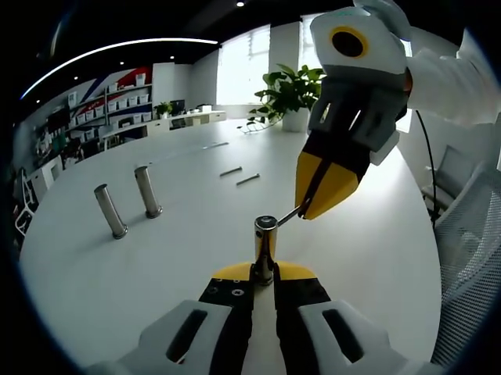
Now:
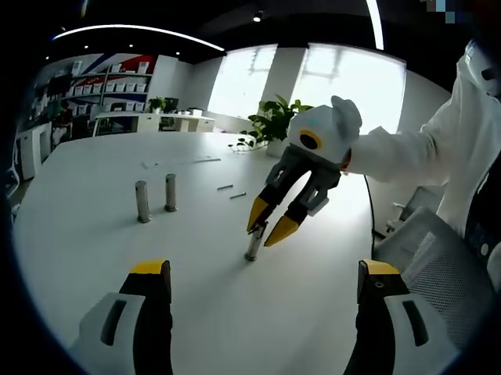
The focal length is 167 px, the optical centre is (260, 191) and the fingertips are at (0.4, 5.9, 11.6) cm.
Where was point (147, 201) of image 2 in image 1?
[116, 209]
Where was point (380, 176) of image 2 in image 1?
[444, 111]
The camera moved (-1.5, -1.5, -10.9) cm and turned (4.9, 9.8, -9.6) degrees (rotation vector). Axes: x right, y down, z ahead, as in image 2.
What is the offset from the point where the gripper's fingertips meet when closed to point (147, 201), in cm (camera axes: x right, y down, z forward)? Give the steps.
In image 1: (116, 209)
Lens distortion: too large to triangulate
Depth ≈ 21.8 cm
Right of the camera ≈ -17.7 cm
Down from the camera ≈ 1.5 cm
From the fingertips = (right, down, depth) - fingertips = (-17.7, 1.5, 21.8) - (0.4, 5.9, 11.6) = (-18.1, -4.4, 10.2) cm
Between the fingers? no
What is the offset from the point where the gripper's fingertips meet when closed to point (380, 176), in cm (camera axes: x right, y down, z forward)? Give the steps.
In image 1: (444, 111)
Lens distortion: too large to triangulate
Depth ≈ 22.4 cm
Right of the camera ≈ 19.9 cm
Down from the camera ≈ -2.4 cm
From the fingertips = (right, down, depth) - fingertips = (19.9, -2.4, 22.4) - (0.4, 5.9, 11.6) = (19.5, -8.3, 10.8) cm
Between the fingers? no
